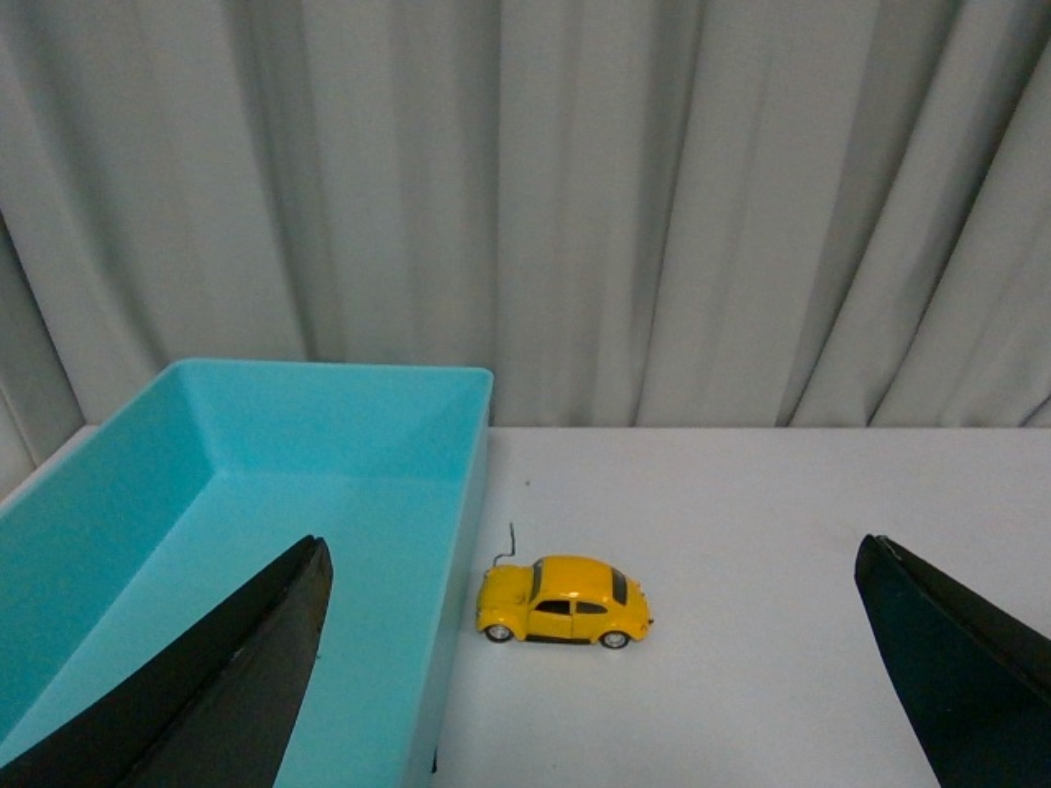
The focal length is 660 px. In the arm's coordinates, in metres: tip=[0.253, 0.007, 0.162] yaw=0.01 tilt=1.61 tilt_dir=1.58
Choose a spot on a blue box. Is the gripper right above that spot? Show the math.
Blue box: at (467, 494)
Going straight down, the gripper lands: below the image
Error right in the image ~ -0.037 m
Error up in the image ~ 0.234 m
Image right, in the arm's axes = (cos(yaw), sin(yaw)) = (cos(0.01), sin(0.01)) = (1.000, 0.010)
Image up, in the arm's axes = (-sin(yaw), cos(yaw)) = (-0.010, 1.000)
Move = error right * image right + error up * image up = -0.037 * (1.000, 0.010) + 0.234 * (-0.010, 1.000) = (-0.039, 0.234) m
Goal = tip + move = (0.253, 0.007) + (-0.039, 0.234) = (0.214, 0.241) m
Distance to move = sqrt((-0.039)**2 + 0.234**2) = 0.237 m
Lined up (within 0.02 m)? 0.237 >= 0.02, so no
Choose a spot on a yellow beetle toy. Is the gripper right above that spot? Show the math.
Yellow beetle toy: at (567, 600)
Going straight down, the gripper lands: below the image
Error right in the image ~ 0.022 m
Error up in the image ~ 0.204 m
Image right, in the arm's axes = (cos(yaw), sin(yaw)) = (cos(0.01), sin(0.01)) = (1.000, 0.010)
Image up, in the arm's axes = (-sin(yaw), cos(yaw)) = (-0.010, 1.000)
Move = error right * image right + error up * image up = 0.022 * (1.000, 0.010) + 0.204 * (-0.010, 1.000) = (0.020, 0.204) m
Goal = tip + move = (0.253, 0.007) + (0.020, 0.204) = (0.273, 0.211) m
Distance to move = sqrt(0.020**2 + 0.204**2) = 0.205 m
Lined up (within 0.02 m)? 0.205 >= 0.02, so no
